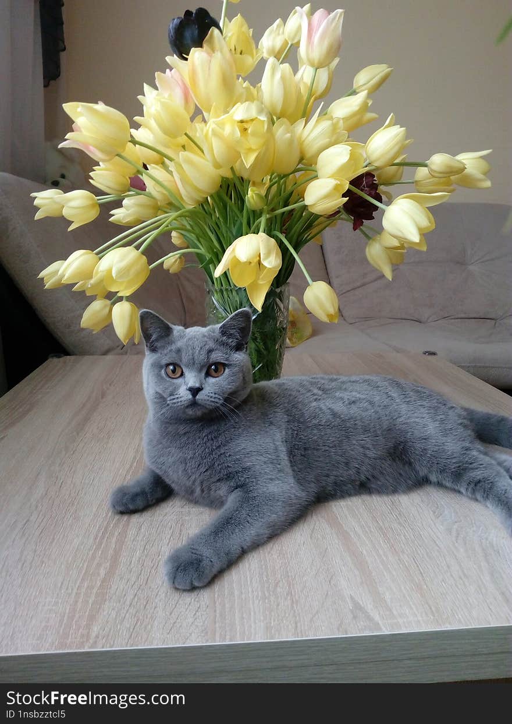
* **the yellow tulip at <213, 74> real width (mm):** 45
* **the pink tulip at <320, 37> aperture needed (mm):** 39
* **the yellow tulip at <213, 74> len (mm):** 80
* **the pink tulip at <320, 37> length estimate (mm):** 56
